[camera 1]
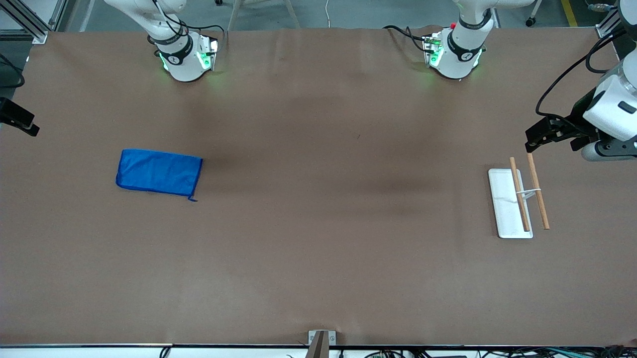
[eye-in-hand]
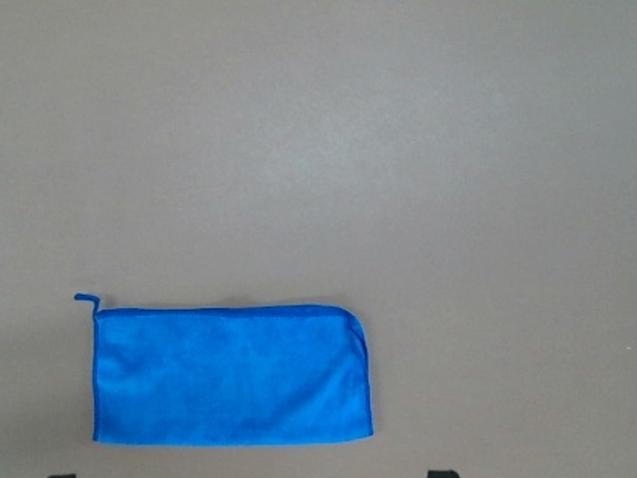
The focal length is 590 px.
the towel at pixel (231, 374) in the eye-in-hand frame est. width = 15.3 centimetres
